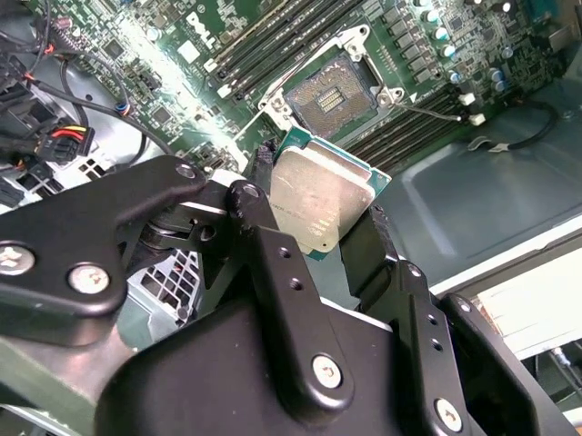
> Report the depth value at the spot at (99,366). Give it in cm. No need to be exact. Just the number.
6
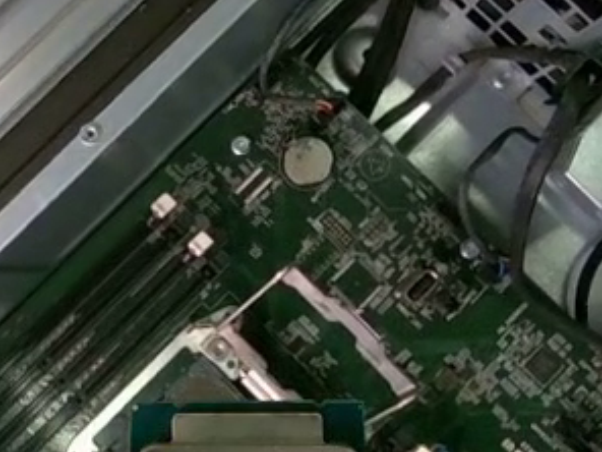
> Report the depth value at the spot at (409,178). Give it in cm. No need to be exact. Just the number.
34
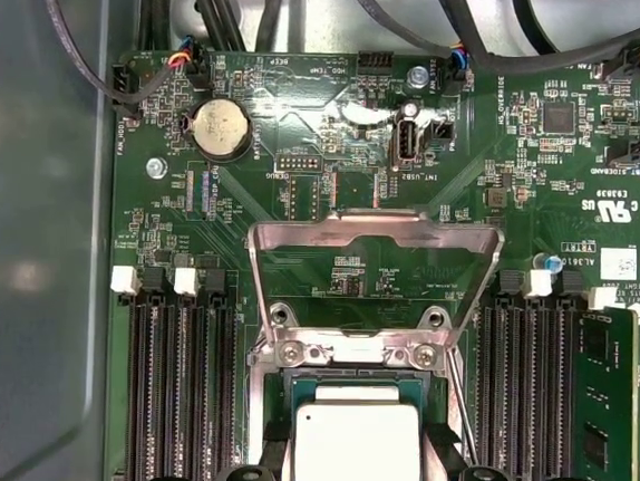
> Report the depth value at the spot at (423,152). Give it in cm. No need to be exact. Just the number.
16
